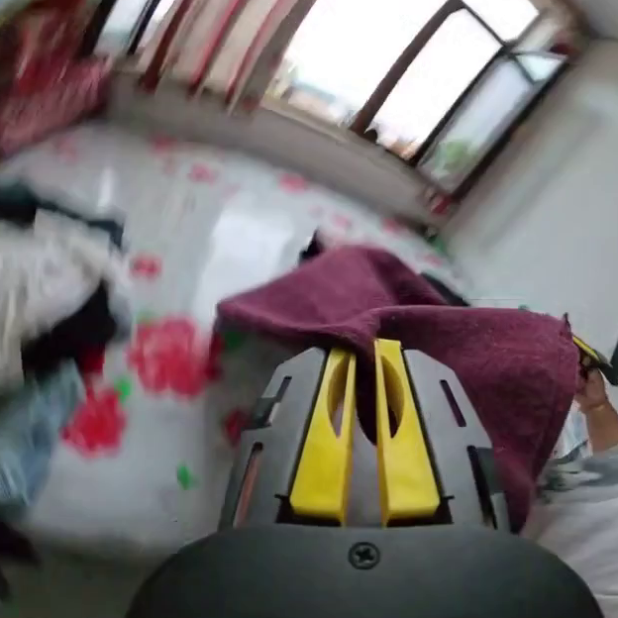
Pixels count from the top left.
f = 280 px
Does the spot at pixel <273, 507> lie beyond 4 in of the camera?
No.
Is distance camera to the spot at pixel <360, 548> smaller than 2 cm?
No.
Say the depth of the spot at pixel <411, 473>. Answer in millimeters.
Roughly 61 mm.
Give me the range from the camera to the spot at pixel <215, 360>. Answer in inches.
Roughly 18.4 in.
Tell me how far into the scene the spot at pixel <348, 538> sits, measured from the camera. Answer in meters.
Roughly 0.044 m.
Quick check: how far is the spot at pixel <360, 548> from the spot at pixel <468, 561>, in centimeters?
Roughly 2.3 cm.
